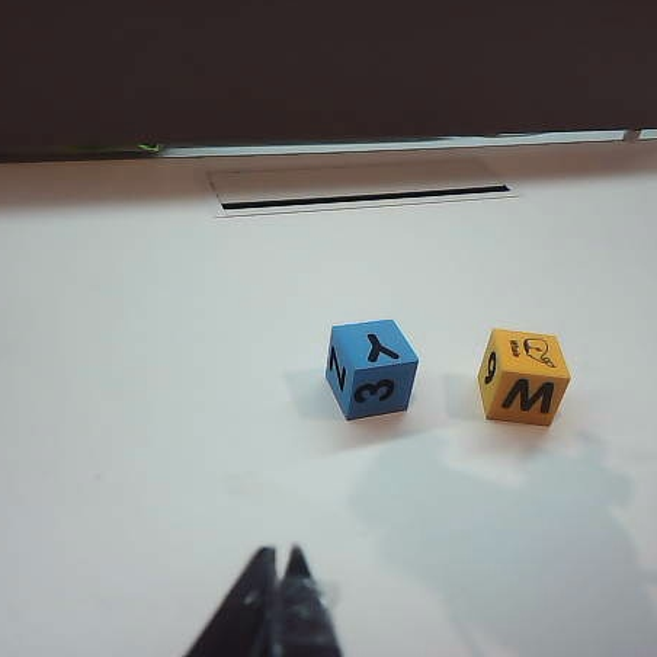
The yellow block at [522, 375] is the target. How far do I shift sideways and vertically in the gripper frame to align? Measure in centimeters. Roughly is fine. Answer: right: 13 cm, then down: 19 cm
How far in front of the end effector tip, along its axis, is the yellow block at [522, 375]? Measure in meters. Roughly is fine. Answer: about 0.33 m
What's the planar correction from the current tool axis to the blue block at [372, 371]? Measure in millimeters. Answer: right: 25 mm, then down: 182 mm
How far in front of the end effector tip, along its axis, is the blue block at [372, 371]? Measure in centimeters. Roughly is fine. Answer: about 32 cm
